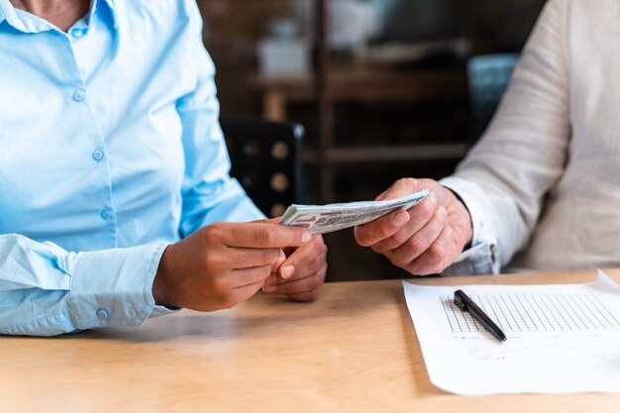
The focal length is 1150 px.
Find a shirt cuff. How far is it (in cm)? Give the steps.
Location: (115, 286)
Edges: (70, 311), (166, 246)
Size in the image = √((166 − 70)² + (311 − 246)²) = 116 px
Actual size ≈ 11.8 cm
Distance from the camera = focal length × actual size / size in the image = 1150 × 11.8 / 116 = 117.0 cm
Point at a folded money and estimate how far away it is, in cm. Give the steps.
Location: (346, 213)
Edges: (280, 223), (427, 193)
Size in the image = √((427 − 280)² + (223 − 193)²) = 150 px
Actual size ≈ 14.6 cm
Distance from the camera = focal length × actual size / size in the image = 1150 × 14.6 / 150 = 111.9 cm
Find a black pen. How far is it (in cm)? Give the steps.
Location: (478, 314)
Edges: (455, 292), (505, 340)
Size in the image = √((505 − 455)² + (340 − 292)²) = 69 px
Actual size ≈ 7.0 cm
Distance from the camera = focal length × actual size / size in the image = 1150 × 7.0 / 69 = 116.7 cm
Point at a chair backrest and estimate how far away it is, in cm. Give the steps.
Location: (265, 160)
Edges: (247, 118), (285, 208)
Size in the image = √((285 − 247)² + (208 − 118)²) = 98 px
Actual size ≈ 15.1 cm
Distance from the camera = focal length × actual size / size in the image = 1150 × 15.1 / 98 = 177.2 cm
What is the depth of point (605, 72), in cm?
145.0
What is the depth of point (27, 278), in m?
1.169
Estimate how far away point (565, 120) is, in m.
1.509
